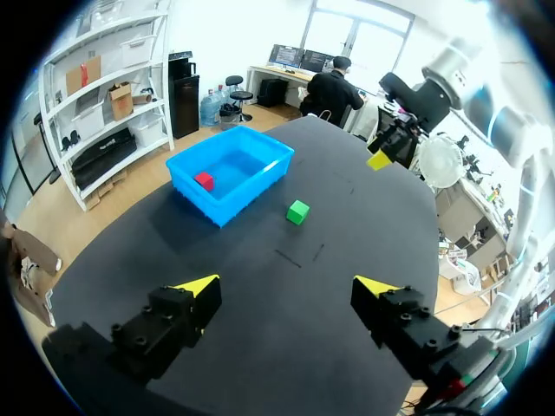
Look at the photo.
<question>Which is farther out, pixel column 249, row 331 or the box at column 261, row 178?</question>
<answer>the box at column 261, row 178</answer>
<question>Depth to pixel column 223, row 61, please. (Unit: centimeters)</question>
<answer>160.0 cm</answer>
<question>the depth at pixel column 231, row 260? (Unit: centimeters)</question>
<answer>27.6 cm</answer>
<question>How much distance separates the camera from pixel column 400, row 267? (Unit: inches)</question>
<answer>13.2 in</answer>
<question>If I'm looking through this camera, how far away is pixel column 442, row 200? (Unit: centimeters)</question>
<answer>142.9 cm</answer>
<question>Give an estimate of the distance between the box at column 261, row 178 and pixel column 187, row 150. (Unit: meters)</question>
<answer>0.166 m</answer>
